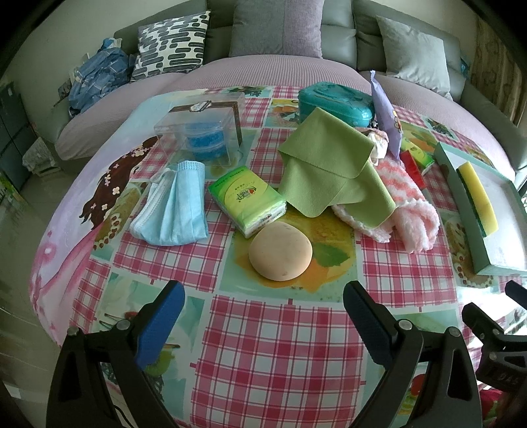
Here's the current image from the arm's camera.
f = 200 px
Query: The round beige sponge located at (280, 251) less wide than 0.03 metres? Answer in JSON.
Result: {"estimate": false}
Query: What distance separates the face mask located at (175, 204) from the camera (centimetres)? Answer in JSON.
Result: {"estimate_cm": 17.4}
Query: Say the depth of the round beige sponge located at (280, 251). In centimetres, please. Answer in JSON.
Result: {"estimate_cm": 15.6}
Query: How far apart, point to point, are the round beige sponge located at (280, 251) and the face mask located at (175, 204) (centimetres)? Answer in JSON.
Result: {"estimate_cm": 10.4}
